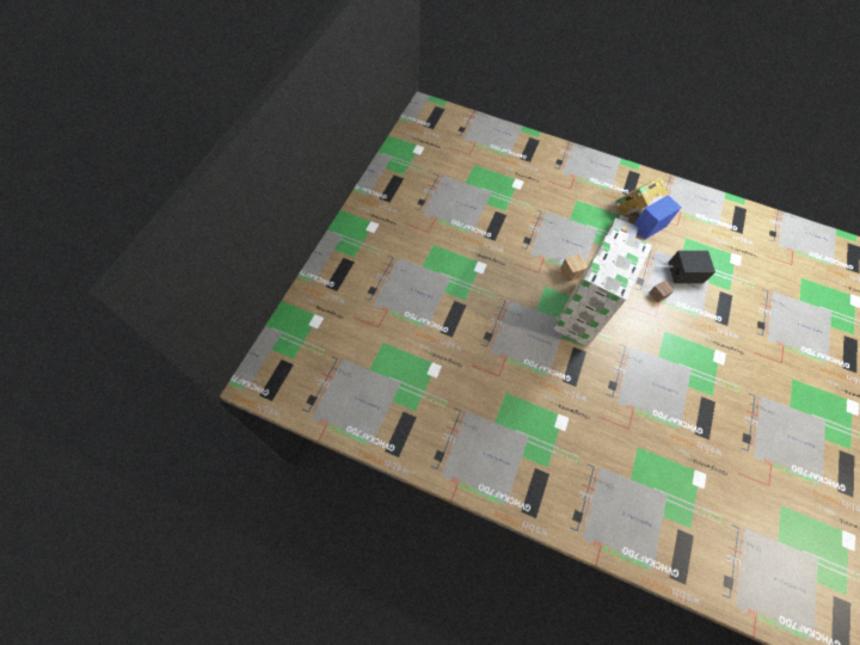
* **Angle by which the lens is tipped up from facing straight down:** 26 degrees
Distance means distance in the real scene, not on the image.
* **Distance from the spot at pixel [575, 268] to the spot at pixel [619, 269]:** 0.220 metres
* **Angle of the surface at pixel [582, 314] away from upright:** 0 degrees
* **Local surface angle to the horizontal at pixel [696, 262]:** 0 degrees
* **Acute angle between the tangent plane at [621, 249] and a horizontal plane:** 0 degrees
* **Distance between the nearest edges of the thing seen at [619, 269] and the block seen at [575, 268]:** 0.011 metres
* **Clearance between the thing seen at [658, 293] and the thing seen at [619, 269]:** 0.101 metres
